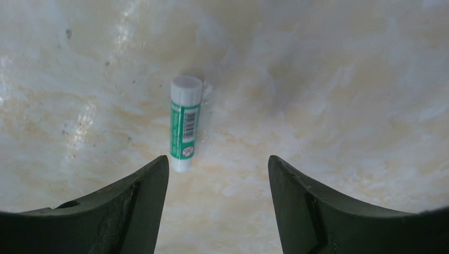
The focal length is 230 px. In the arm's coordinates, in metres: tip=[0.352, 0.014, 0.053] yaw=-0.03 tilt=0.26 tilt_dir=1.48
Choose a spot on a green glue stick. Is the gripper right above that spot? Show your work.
Green glue stick: at (186, 88)
Going straight down, the gripper lands at: (218, 128)
Offset right in the picture ≈ -0.019 m
Offset up in the picture ≈ 0.042 m
Picture right, in the arm's axes = (cos(yaw), sin(yaw)) = (cos(-0.03), sin(-0.03)) = (1.000, -0.030)
Picture up, in the arm's axes = (-sin(yaw), cos(yaw)) = (0.030, 1.000)
Move = offset right * picture right + offset up * picture up = -0.019 * (1.000, -0.030) + 0.042 * (0.030, 1.000) = (-0.018, 0.043) m
New position = tip + move = (0.352, 0.014) + (-0.018, 0.043) = (0.334, 0.057) m
Distance to move = sqrt((-0.018)^2 + 0.043^2) = 0.047 m
Lined up (within 0.02 m)? 0.047 >= 0.02, so no
